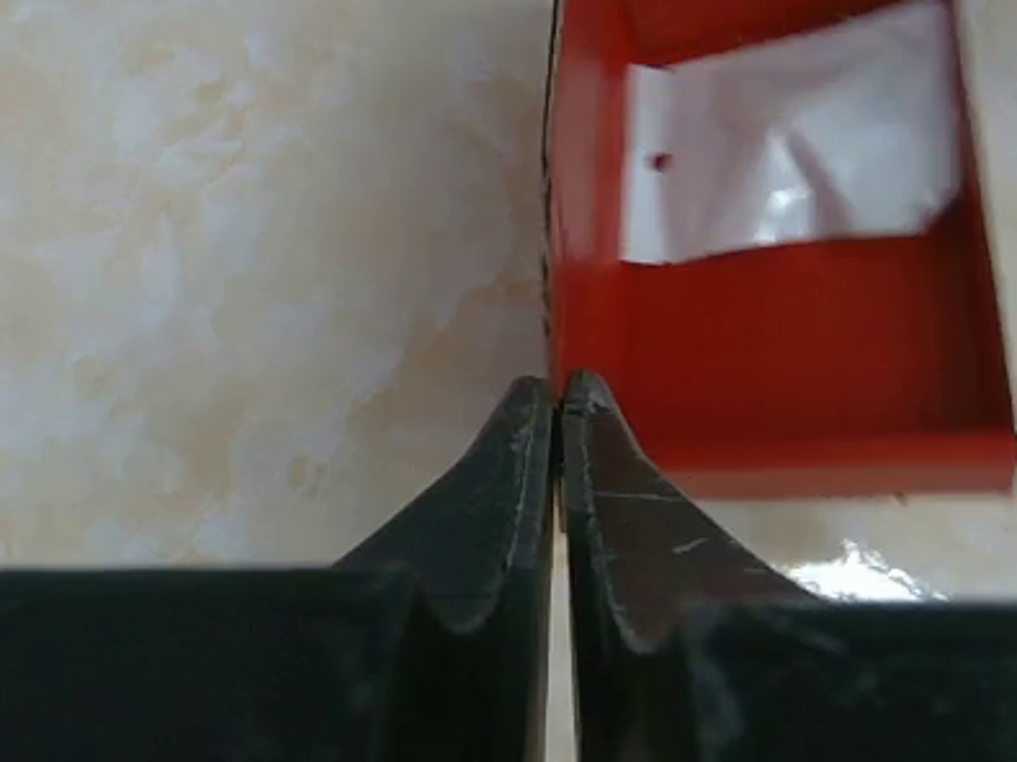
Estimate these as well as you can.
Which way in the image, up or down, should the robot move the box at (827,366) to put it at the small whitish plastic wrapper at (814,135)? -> up
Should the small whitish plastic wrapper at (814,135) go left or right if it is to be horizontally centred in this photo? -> left
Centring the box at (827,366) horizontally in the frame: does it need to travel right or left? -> left
